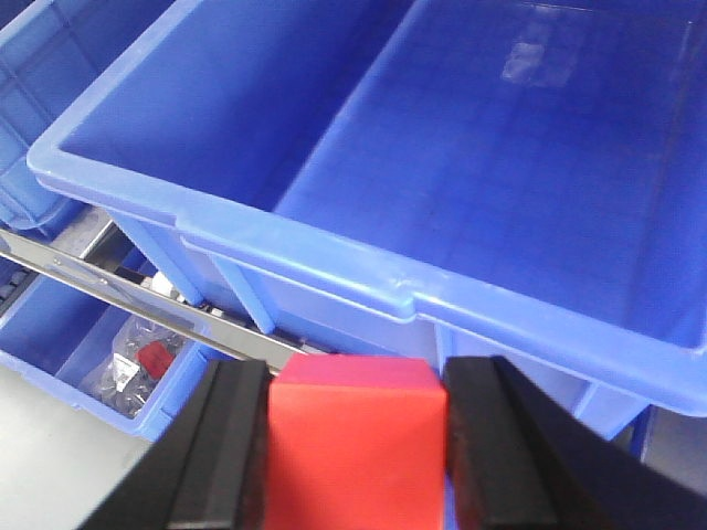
Input: Report the depth value at the spot at pixel 345,464.
Output: about 0.103 m
Input: For this image, is the camera closer to the spot at pixel 451,353 or not, when compared with the spot at pixel 284,20? True or false?
Output: true
Input: What is the distance between the camera and the spot at pixel 339,262?
Output: about 0.236 m
